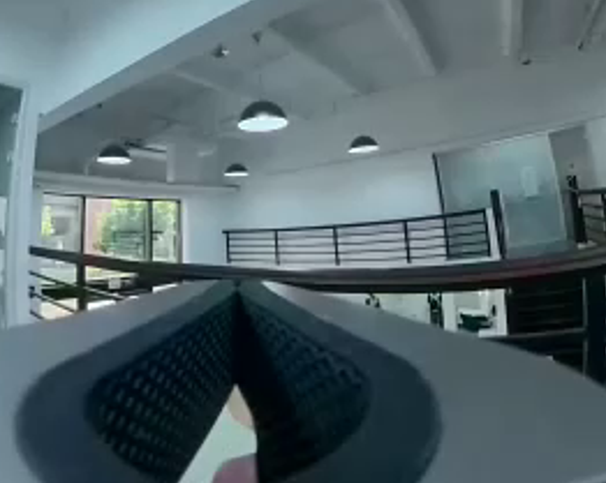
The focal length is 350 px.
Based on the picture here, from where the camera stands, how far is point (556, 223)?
20.552 ft

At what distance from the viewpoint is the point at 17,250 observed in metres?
2.253

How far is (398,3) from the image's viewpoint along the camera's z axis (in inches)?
143.25

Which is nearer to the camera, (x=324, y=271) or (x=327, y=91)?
(x=324, y=271)

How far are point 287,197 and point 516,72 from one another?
541.2cm

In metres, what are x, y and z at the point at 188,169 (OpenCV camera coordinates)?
(-2.063, -1.224, 6.014)

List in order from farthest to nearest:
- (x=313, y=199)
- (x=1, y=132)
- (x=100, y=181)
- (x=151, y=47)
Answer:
(x=313, y=199)
(x=100, y=181)
(x=1, y=132)
(x=151, y=47)

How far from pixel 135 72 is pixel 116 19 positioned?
45.8 centimetres

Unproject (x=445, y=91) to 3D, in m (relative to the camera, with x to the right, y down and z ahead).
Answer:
(2.895, -2.741, 6.282)

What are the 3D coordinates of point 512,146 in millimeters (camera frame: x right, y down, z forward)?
(4191, -1585, 6421)

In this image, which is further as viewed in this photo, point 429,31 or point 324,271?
point 429,31

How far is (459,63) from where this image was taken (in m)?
5.808

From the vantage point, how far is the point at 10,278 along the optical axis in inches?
88.08

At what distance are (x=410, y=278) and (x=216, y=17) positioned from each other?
4.534ft

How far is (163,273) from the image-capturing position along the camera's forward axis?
1714 mm

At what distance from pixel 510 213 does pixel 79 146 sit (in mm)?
8068

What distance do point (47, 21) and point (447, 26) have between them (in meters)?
5.313

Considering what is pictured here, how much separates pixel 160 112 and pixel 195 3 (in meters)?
5.214

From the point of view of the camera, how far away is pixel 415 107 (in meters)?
6.563

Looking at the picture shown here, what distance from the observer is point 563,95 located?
5.450m

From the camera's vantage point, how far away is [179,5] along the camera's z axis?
4.803ft

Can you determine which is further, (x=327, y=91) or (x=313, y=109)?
(x=313, y=109)

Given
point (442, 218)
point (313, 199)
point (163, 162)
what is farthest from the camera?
point (313, 199)
